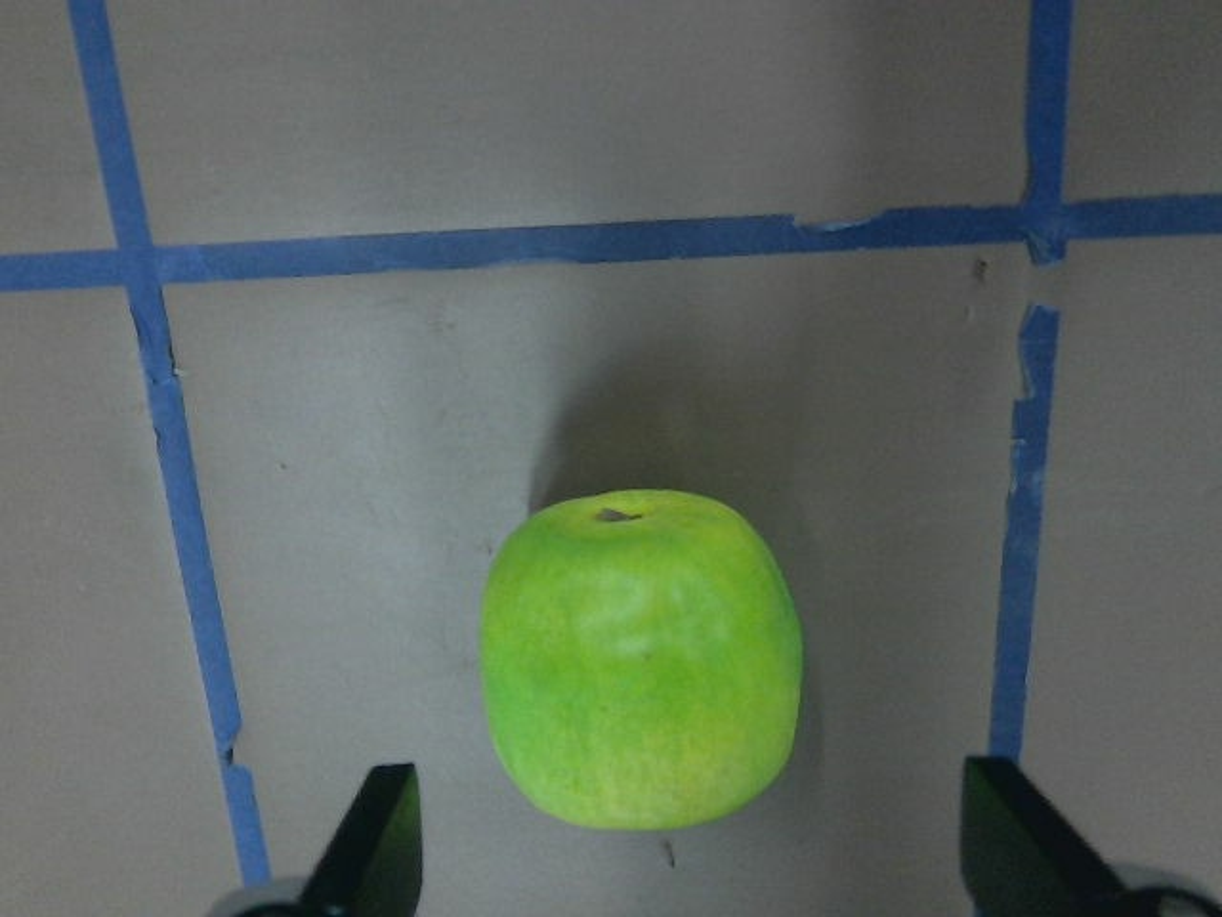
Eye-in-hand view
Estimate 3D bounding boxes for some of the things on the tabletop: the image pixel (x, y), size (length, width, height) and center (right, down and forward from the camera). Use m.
- green apple: [642, 650]; [0.070, 0.060, 0.077]; [0.008, 0.040, 0.218] m

